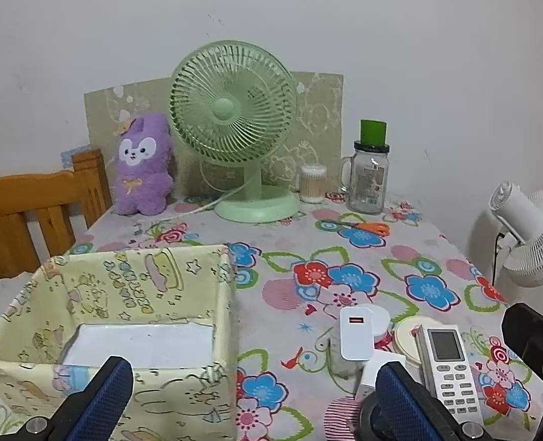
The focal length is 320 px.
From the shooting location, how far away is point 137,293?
291 mm

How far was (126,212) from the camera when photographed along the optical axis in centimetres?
63.2

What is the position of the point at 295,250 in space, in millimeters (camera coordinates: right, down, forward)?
(36, 46, 480)

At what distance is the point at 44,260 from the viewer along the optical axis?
0.762 m

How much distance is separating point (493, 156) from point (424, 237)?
18.10 inches

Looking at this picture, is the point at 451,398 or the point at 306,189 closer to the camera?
the point at 451,398

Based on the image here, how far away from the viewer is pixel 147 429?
0.545ft

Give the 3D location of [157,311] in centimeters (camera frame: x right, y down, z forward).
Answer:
(-11.8, 9.2, 30.1)

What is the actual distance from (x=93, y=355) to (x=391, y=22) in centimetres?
83.3

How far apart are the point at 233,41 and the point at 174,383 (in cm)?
46.6

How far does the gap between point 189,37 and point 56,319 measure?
0.613m

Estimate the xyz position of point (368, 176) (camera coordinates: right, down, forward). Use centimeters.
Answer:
(19.0, -9.0, 59.7)

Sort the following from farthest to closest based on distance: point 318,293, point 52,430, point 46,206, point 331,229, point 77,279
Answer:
point 46,206 → point 331,229 → point 318,293 → point 77,279 → point 52,430

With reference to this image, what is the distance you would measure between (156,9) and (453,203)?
2.912 feet

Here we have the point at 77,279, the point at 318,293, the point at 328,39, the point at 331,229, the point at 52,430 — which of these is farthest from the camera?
the point at 328,39

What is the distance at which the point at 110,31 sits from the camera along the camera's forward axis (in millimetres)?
564

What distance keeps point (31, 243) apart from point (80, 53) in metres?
0.559

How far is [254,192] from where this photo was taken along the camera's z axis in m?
0.625

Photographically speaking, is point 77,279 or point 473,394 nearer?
point 473,394

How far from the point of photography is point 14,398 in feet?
0.486

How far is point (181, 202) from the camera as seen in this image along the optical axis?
0.691 metres

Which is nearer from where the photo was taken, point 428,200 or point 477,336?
point 477,336

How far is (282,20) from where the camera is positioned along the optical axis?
0.593 m
